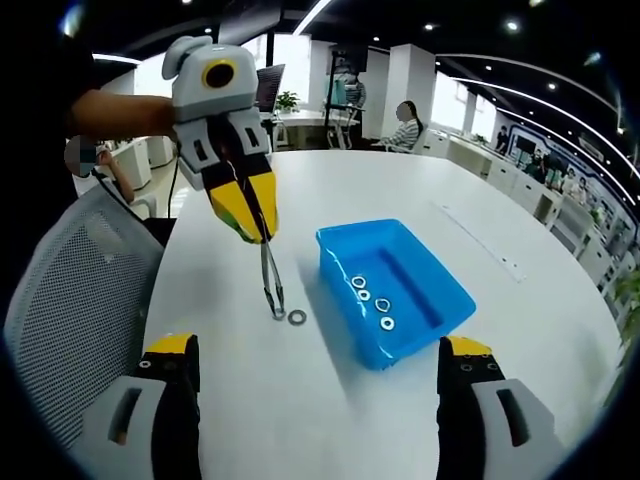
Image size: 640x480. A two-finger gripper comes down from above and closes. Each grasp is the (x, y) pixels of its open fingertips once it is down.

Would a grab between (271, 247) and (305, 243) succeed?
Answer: No

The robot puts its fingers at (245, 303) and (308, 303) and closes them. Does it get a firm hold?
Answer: No

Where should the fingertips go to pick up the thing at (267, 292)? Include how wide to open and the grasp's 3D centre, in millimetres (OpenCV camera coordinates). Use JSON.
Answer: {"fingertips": [[251, 273], [290, 270]], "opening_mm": 33, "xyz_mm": [-42, 23, 171]}

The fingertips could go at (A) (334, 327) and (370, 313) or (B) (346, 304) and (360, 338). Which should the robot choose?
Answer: A

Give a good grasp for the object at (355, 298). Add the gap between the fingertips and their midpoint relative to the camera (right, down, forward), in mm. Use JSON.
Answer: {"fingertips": [[318, 292], [355, 282]], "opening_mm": 44, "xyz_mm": [17, 46, 221]}

